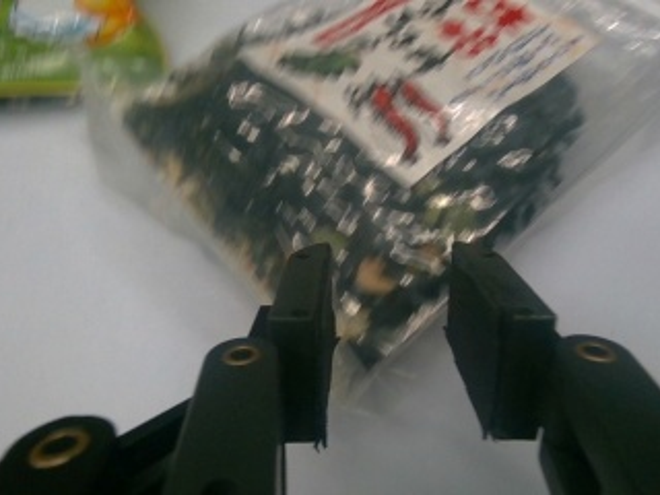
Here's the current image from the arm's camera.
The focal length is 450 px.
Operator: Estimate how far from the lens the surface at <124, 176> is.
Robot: About 19.9 cm.
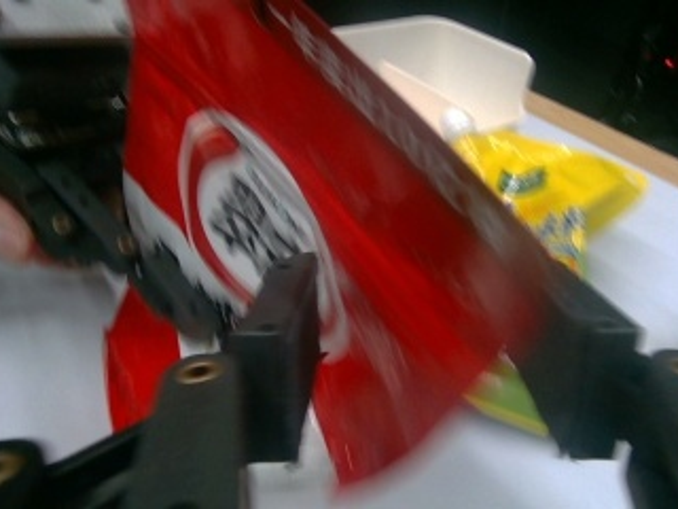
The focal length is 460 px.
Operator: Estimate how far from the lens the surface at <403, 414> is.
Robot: About 11.2 cm.
